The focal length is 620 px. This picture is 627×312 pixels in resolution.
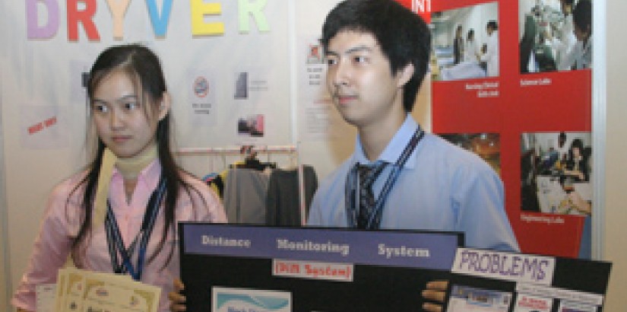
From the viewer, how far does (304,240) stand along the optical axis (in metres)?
1.60

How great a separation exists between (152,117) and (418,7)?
2.24 metres

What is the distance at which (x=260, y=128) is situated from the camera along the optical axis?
4312 millimetres

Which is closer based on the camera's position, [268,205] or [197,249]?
[197,249]

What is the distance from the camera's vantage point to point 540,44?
3232 mm

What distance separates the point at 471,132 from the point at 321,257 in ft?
7.50

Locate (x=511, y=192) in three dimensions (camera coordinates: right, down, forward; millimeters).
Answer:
(1097, 204, 3410)

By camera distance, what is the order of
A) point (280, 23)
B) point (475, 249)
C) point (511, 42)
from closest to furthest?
point (475, 249) → point (511, 42) → point (280, 23)

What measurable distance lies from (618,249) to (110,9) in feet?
11.7

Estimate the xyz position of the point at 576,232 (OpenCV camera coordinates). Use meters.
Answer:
(1.32, 0.38, 3.09)

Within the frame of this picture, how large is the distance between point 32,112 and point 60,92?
0.26 metres

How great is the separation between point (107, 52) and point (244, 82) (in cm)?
214

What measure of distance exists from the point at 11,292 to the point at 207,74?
216cm

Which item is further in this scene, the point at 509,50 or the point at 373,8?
the point at 509,50

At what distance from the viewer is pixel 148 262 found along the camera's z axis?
6.79 feet

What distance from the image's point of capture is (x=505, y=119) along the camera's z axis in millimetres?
3441

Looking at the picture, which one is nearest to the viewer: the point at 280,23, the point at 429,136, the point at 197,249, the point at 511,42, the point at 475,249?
the point at 475,249

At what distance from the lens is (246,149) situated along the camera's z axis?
161 inches

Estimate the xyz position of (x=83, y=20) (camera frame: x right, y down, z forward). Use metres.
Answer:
(-1.65, -0.97, 4.41)

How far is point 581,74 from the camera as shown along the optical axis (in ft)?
9.96

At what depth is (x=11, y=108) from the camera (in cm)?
450

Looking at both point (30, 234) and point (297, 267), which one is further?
point (30, 234)

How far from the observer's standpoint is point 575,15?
10.0 feet
